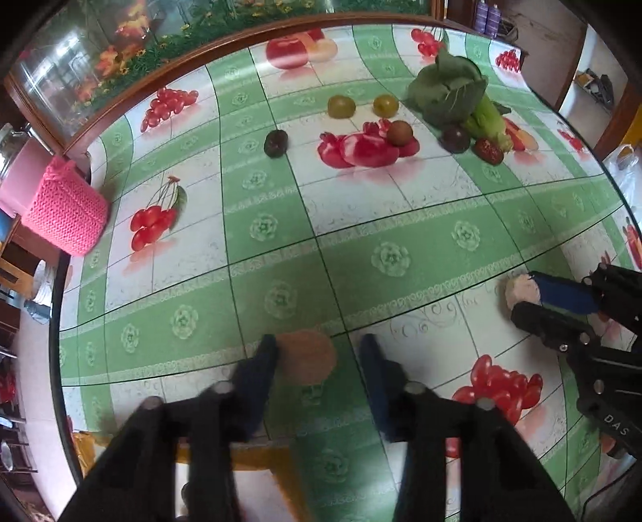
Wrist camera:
Question: Which of the point at (261, 387) and the point at (306, 335) is at the greater distance from the camera? Return JSON.
Answer: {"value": "point at (306, 335)"}

Question: what is distance between the point at (442, 348) and the point at (149, 310)
I need it in mm. Return JSON.
Answer: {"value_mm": 194}

Question: Depth estimate for the point at (442, 348), please. I need it in mm. Return JSON.
Answer: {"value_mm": 119}

Question: From the camera, how far is the point at (266, 244)? I need it in mm. Return JSON.
Answer: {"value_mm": 154}

Question: How far would I have to move to get from the point at (266, 244) to the point at (306, 335) in a straight line? I need it in mm. Return JSON.
Answer: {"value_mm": 63}

Question: If I'm looking through this camera, how far away is the point at (484, 124)? I need it in mm. Return JSON.
Answer: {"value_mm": 150}

Question: Could you estimate how far the point at (134, 330) is from the camera? I need it in mm. Return JSON.
Answer: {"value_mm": 145}

Question: In this picture, how far from the camera is the point at (149, 310)? I need it in mm. Return JSON.
Answer: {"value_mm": 148}

